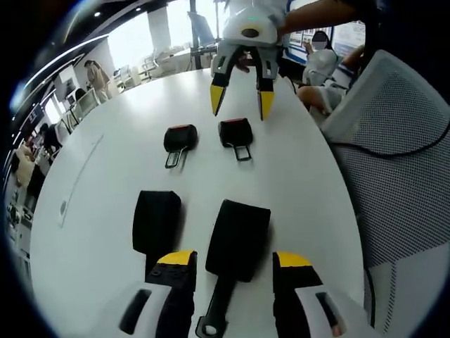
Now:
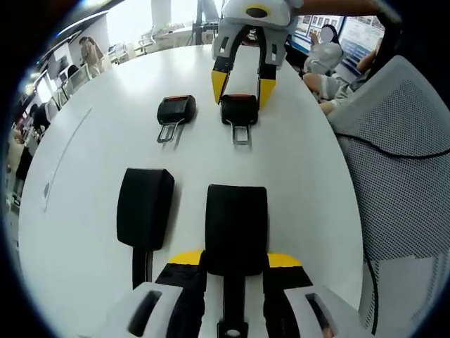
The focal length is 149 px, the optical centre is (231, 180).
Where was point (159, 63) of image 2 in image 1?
[162, 89]
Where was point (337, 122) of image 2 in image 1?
[330, 131]
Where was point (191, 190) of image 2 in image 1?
[196, 207]
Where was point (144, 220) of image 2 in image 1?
[155, 232]
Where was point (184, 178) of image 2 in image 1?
[190, 197]
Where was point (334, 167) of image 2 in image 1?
[329, 177]
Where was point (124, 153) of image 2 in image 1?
[136, 177]
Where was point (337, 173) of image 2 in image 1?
[332, 182]
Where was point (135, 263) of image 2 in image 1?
[147, 270]
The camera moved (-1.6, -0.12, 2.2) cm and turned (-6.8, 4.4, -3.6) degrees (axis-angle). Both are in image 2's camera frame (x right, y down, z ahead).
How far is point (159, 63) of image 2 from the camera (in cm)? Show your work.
Same point in image 1: (162, 89)
Lens distortion: too large to triangulate
Depth ≈ 32.7 cm
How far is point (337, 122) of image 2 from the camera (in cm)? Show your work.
Same point in image 1: (330, 131)
Lens distortion: too large to triangulate
Depth ≈ 20.6 cm
